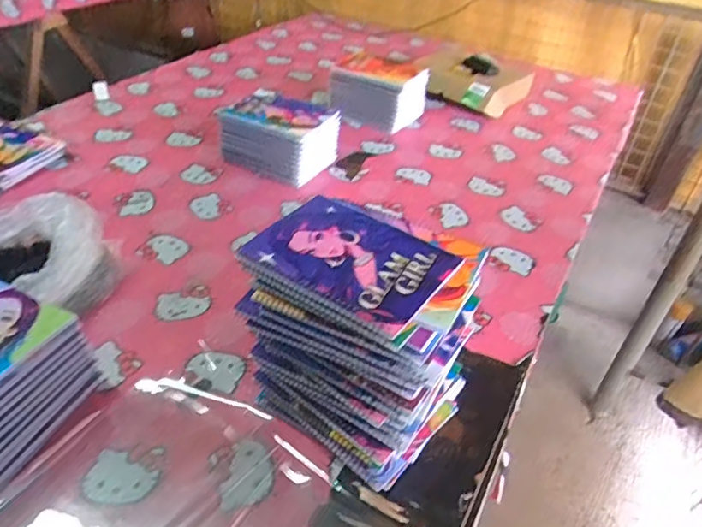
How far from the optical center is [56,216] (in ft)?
2.622

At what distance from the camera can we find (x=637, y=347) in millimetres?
2193

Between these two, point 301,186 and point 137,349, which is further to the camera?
point 301,186

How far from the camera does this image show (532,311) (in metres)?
0.876

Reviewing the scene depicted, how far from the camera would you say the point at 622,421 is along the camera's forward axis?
1930mm

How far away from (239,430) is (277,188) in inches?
22.67

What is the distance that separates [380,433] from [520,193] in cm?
75.6

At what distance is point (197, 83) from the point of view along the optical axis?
5.057 feet

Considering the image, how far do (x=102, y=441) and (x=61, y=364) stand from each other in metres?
0.104

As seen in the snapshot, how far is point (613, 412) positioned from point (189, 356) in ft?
5.875

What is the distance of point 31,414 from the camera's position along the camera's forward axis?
605mm

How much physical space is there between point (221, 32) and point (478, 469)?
2364mm

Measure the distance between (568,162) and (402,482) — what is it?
102.3 cm

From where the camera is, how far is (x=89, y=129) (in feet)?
4.162

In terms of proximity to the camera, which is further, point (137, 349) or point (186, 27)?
point (186, 27)

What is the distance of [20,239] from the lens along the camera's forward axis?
835 mm

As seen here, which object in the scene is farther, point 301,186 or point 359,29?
point 359,29

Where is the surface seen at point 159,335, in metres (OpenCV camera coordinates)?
(-0.273, 0.103, 0.769)

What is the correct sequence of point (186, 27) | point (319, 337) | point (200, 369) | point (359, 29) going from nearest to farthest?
point (319, 337) < point (200, 369) < point (359, 29) < point (186, 27)

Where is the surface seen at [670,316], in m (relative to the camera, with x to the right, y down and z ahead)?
(1.301, 0.214, 2.191)

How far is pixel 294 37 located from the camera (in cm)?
185.6

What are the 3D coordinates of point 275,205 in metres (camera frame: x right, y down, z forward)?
(-0.147, -0.112, 1.044)

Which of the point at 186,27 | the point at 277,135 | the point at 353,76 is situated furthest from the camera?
the point at 186,27
